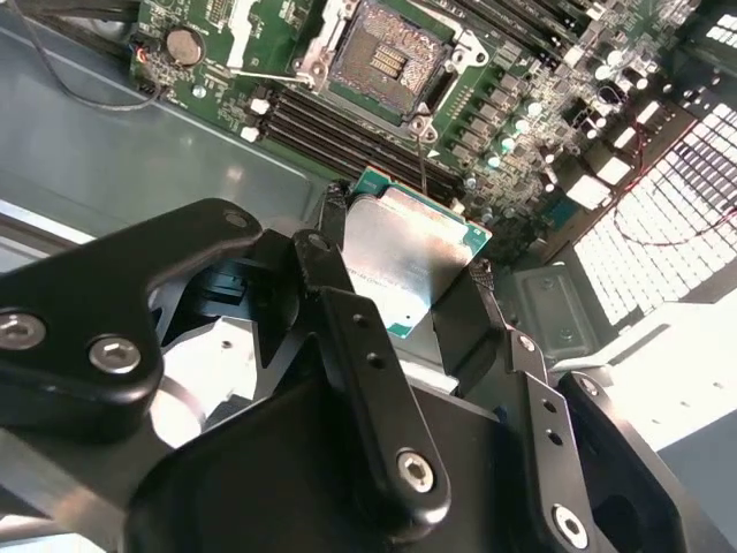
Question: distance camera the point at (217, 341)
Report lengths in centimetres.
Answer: 42.3 cm

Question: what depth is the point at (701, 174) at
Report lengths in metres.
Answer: 0.235 m

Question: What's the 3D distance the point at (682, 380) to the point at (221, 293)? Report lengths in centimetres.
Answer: 53.3 cm

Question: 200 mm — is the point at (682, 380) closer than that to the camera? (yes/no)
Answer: No

